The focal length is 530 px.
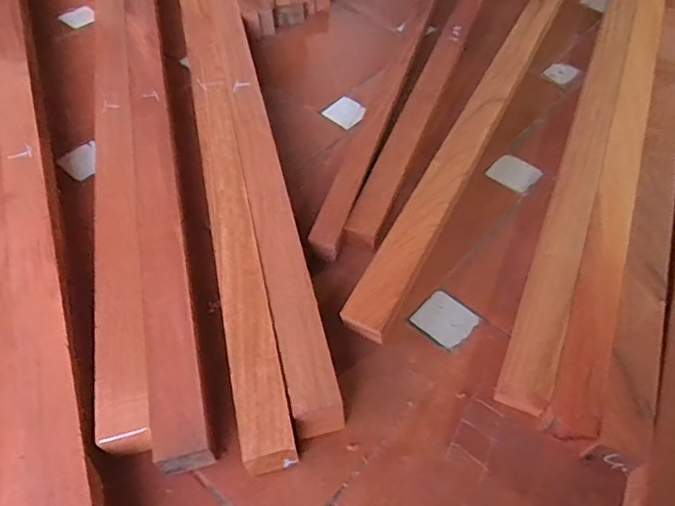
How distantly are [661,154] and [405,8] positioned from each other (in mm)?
583

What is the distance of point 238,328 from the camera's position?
627mm

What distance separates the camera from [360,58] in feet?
3.37

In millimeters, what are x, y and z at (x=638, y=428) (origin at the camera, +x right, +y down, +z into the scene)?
(321, 187, 548)

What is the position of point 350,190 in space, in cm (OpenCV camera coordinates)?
(1.9, -8.9, 75.7)

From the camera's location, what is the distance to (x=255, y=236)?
71.0 centimetres

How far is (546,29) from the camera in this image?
1.02m

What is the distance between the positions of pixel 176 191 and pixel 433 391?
44.2cm

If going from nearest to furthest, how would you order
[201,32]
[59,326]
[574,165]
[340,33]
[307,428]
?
[307,428]
[59,326]
[574,165]
[201,32]
[340,33]

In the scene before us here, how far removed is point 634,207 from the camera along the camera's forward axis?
727mm

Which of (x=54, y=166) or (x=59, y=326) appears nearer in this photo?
(x=59, y=326)

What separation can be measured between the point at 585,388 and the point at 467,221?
30.1 centimetres

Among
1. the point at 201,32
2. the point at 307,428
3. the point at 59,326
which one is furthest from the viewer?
the point at 201,32

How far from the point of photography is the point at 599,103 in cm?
86.2

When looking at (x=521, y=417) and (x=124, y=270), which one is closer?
(x=521, y=417)

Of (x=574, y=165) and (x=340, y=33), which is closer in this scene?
(x=574, y=165)

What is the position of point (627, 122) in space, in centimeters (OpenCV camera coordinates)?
(46.3, -20.8, 82.4)

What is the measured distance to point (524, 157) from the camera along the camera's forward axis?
2.819 feet

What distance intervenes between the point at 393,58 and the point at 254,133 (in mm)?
338

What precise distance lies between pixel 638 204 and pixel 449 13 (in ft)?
1.85

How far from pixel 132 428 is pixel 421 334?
350 mm

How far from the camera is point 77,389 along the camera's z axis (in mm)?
592

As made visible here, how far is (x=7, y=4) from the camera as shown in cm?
103.8
